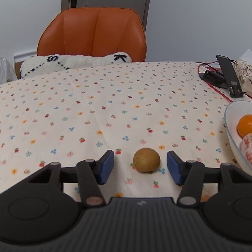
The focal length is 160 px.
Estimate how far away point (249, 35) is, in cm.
66.8
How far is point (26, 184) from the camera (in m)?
0.06
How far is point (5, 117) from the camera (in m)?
0.19
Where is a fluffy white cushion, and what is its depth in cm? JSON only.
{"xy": [74, 61], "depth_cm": 55.1}
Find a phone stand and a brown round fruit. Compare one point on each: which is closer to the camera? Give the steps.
Phone stand: at (230, 75), depth ≈ 35.2 cm
Brown round fruit: at (146, 160), depth ≈ 15.2 cm
Depths: 15.2 < 35.2
Answer: brown round fruit
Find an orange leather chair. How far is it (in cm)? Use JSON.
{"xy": [92, 35], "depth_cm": 61.9}
